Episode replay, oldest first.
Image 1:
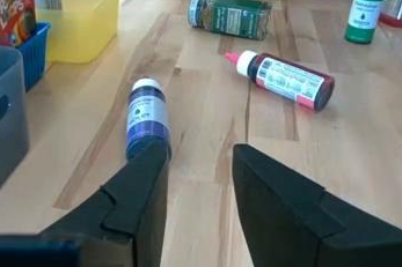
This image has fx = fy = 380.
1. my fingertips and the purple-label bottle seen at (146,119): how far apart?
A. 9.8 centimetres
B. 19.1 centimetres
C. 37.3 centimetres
B.
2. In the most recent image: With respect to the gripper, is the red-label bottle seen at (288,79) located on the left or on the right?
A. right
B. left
A.
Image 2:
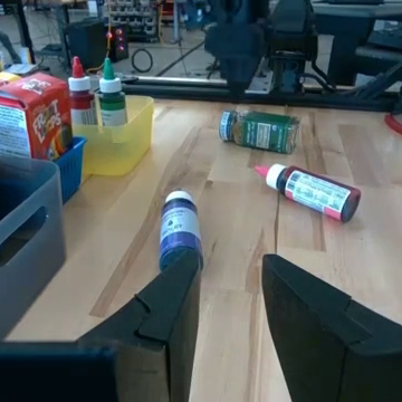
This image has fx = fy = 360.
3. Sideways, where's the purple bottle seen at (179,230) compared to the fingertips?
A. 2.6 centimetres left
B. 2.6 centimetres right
A.
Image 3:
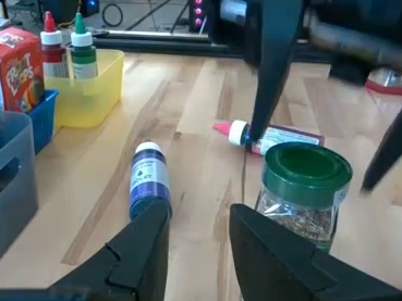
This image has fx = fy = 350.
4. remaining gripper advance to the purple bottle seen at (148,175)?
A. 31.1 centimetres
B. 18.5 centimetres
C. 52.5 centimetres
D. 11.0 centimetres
B.
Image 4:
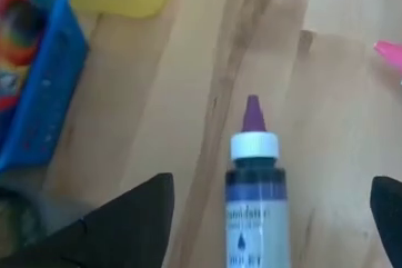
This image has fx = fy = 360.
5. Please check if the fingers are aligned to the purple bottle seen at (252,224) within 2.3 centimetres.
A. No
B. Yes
A.
